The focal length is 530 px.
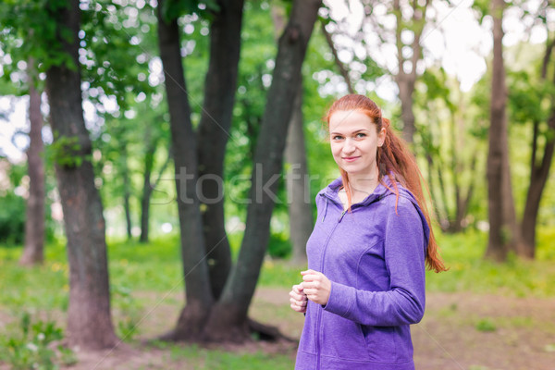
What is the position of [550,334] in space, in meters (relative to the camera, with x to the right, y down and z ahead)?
(3.38, 1.85, 6.59)

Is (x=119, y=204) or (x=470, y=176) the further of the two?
(x=119, y=204)

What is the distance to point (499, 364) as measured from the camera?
550 cm

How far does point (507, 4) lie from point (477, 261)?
6069 millimetres

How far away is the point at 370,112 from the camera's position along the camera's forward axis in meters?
1.76

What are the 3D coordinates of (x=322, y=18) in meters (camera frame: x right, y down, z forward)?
(0.52, -1.93, 6.19)

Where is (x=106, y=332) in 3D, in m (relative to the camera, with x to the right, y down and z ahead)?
(-1.75, 1.52, 5.48)

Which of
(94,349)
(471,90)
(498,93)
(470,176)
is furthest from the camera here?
(470,176)

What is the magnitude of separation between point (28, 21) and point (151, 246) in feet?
57.8

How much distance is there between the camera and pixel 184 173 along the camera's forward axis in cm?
597

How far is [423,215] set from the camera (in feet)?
5.63

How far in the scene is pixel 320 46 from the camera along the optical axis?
1644 centimetres

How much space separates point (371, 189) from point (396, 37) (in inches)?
313

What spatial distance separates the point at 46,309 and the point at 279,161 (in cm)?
450

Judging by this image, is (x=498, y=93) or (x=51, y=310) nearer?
(x=51, y=310)

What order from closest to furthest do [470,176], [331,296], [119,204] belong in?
[331,296], [470,176], [119,204]

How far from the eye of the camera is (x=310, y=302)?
1.80 m

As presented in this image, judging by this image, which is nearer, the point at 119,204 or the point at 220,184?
the point at 220,184

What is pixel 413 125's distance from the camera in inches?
332

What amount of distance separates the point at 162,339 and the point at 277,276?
5835 mm

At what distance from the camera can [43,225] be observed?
14.0 metres

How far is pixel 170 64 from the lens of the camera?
235 inches

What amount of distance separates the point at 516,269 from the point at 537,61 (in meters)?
7.59
